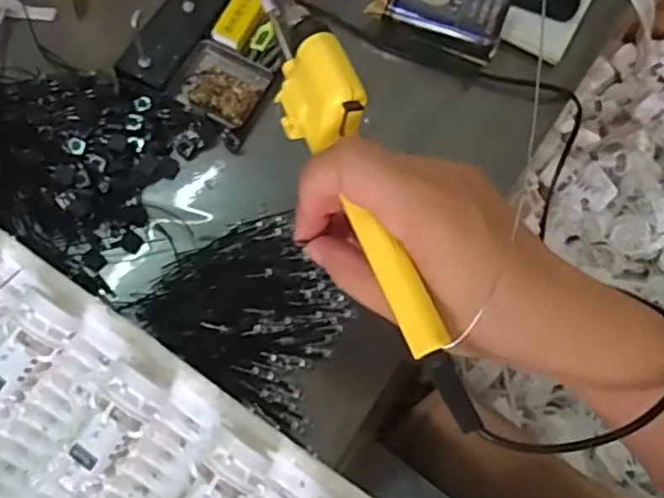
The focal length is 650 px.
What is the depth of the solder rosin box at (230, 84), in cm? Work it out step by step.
Endpoints: (185, 64), (258, 104)
Real size ≈ 6.1 cm
Apparent size = sqrt((258 - 185)^2 + (104 - 64)^2) = 83 px
Depth = focal length * real size / apparent size = 650 * 6.1 / 83 = 47.8 cm
